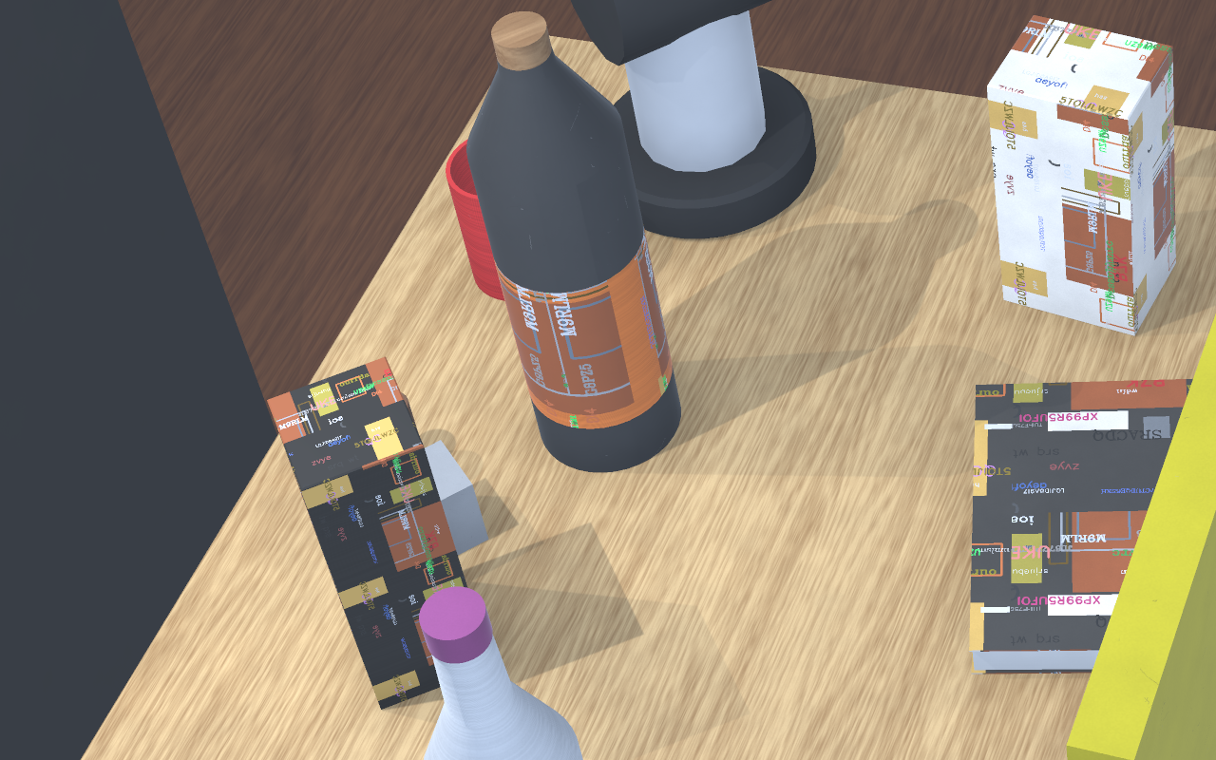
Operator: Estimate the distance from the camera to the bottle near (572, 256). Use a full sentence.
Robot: In camera coordinates, the bottle near (572, 256) has a depth of 154 cm.
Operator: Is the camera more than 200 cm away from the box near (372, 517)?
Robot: Nope.
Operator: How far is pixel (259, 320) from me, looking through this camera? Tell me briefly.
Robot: The camera is separated from pixel (259, 320) by 270 cm.
